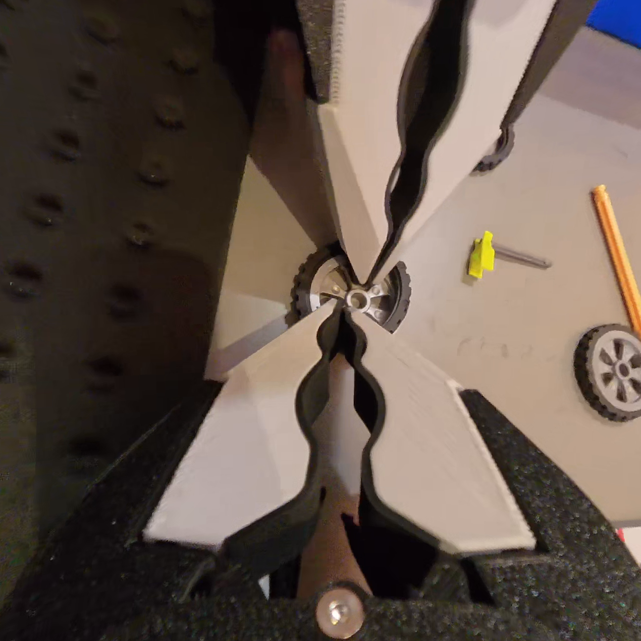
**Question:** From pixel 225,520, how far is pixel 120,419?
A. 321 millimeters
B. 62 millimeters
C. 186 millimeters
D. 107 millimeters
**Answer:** B. 62 millimeters

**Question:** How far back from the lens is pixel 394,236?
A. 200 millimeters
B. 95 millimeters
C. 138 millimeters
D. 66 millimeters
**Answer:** C. 138 millimeters

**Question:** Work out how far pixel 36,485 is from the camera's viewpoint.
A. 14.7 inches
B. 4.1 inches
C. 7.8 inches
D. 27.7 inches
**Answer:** B. 4.1 inches

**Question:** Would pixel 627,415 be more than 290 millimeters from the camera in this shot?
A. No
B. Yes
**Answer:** A. No

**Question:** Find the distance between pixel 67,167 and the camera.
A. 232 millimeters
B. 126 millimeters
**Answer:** B. 126 millimeters

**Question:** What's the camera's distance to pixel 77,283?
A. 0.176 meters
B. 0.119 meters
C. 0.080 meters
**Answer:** B. 0.119 meters

